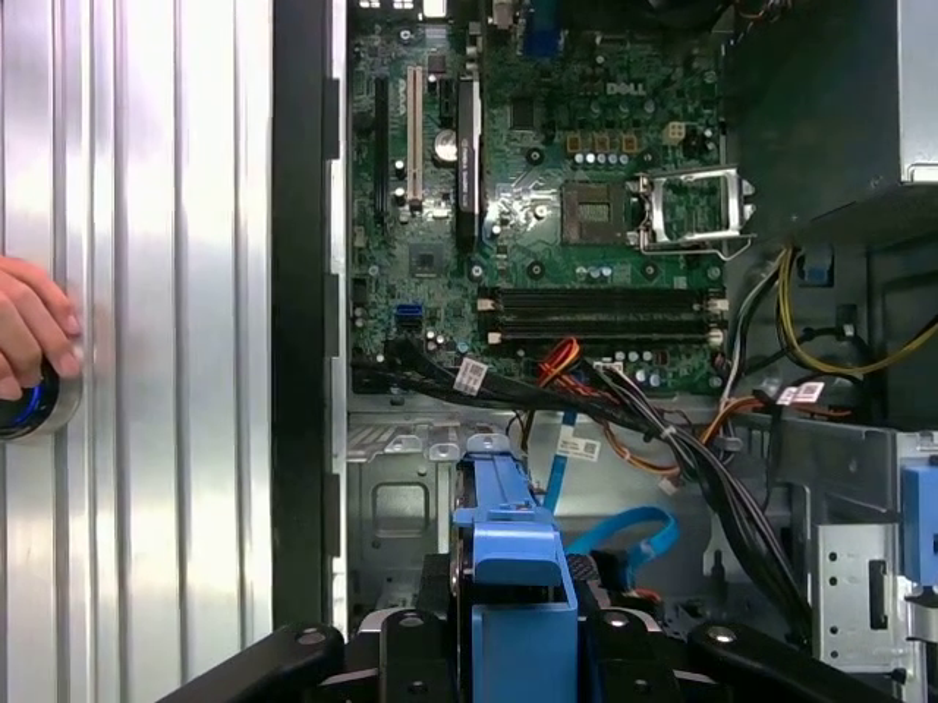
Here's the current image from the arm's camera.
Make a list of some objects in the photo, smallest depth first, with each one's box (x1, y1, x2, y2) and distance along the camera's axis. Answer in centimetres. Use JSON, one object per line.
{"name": "black cable bundle", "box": [353, 340, 810, 643], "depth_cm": 27.6}
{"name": "metal power supply box", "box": [727, 0, 938, 245], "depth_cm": 28.6}
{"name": "metal CPU socket bracket", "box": [633, 165, 755, 261], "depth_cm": 36.5}
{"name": "green computer motherboard", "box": [349, 22, 723, 394], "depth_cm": 37.7}

